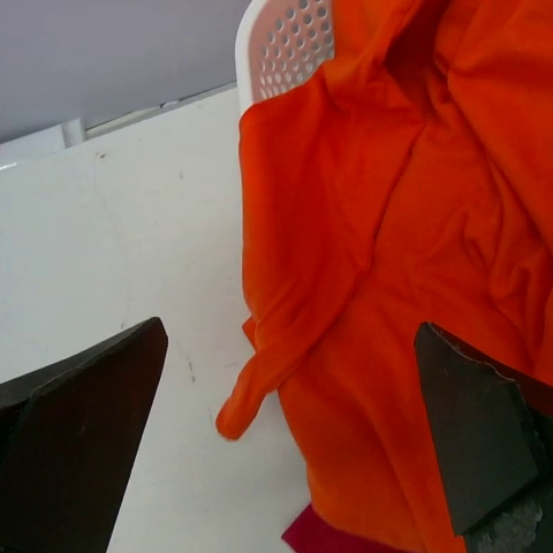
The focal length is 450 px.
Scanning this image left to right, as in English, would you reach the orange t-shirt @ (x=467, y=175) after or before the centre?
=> After.
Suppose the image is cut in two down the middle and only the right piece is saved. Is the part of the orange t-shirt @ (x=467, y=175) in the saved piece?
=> Yes.
